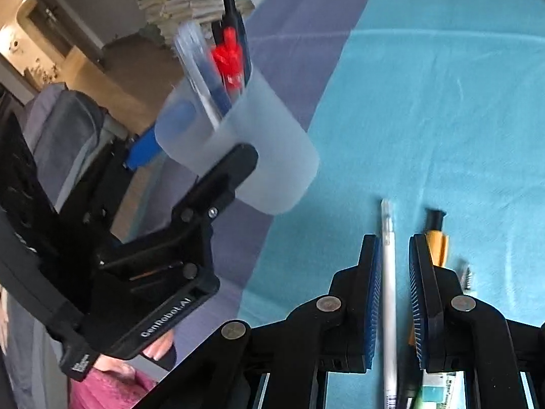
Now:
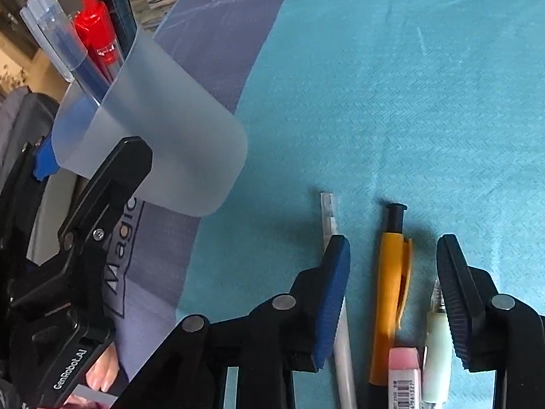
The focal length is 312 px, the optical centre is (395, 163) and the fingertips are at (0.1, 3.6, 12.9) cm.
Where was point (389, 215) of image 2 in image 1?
[432, 219]
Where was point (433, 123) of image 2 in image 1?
[466, 153]
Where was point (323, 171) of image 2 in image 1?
[382, 184]
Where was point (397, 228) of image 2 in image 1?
[438, 228]
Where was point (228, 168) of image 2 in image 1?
[302, 177]
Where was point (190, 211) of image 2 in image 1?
[267, 209]
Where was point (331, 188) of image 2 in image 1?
[388, 196]
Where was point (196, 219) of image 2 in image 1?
[270, 217]
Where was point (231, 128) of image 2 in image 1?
[307, 146]
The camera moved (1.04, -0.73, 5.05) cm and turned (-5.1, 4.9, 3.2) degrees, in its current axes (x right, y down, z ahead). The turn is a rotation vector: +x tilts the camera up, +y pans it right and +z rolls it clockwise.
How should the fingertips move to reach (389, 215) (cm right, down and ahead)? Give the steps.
In image 1: (432, 219)
Lens distortion: small
Without the rotation = (432, 219) rotated by (5.1, -4.9, -3.2) degrees = (407, 189)
Disparity in y = 189 - 215 = -26 px
Pixels from centre = 189 - 163 = 26 px
Depth = (focal length * move down - pixels from centre * move ahead) / disparity = (312 * (-0.73) - 26 * 5.05) / (-26) = (-227.76 - 131.3) / (-26) = -359.06 / (-26) = 13.8 cm
Right of the camera = (x - centre x) * depth / focal length = (389 - 395) * 13.8 / 312 = -0.3 cm
Down from the camera = (y - centre y) * depth / focal length = (215 - 163) * 13.8 / 312 = 2.3 cm
From the fingertips = (right, down, depth) - fingertips = (-0.3, 2.3, 13.8) - (0.1, 3.6, 12.9) = (-0.4, -1.3, 0.9) cm
If I closed now, would that point be between the fingertips? maybe
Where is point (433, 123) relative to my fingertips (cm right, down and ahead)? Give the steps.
In image 1: (466, 153)
Lens distortion: small
Without the rotation = (466, 153) rotated by (5.1, -4.9, -3.2) degrees = (437, 122)
Disparity in x = 437 - 433 = 4 px, too small to triangulate
Depth ~ 15.4 cm
Right of the camera = (x - centre x) * depth / focal length = (433 - 395) * 15.4 / 312 = 1.9 cm
Down from the camera = (y - centre y) * depth / focal length = (123 - 163) * 15.4 / 312 = -2.0 cm
From the fingertips = (right, down, depth) - fingertips = (1.9, -2.0, 15.4) - (0.1, 3.6, 12.9) = (1.8, -5.6, 2.5) cm
If I closed now, would that point be between the fingertips? no
